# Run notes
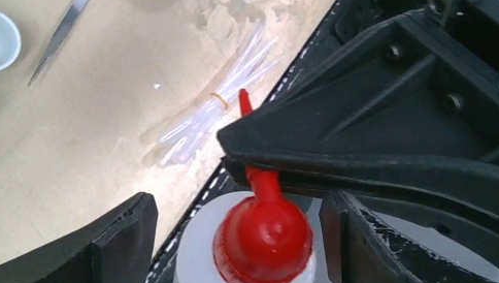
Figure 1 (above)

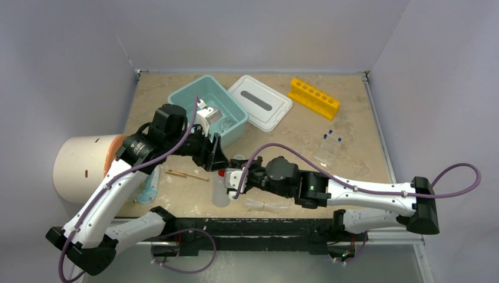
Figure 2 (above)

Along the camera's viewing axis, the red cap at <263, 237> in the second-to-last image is 13.9 cm out.
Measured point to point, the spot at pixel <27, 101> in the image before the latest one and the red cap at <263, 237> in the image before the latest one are 29.7 cm apart.
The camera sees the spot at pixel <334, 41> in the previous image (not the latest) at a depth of 52.1 cm.
